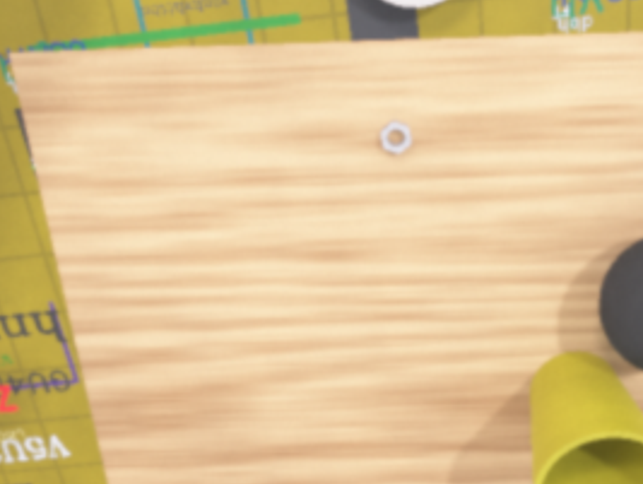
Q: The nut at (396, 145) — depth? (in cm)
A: 42.6 centimetres
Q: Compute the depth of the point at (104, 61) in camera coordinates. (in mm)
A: 427 millimetres
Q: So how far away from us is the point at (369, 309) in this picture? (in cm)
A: 46.4 centimetres
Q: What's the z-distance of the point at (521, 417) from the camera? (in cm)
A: 48.2 centimetres
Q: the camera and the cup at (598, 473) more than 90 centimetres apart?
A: nope
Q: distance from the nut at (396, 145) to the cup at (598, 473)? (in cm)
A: 19.4 centimetres
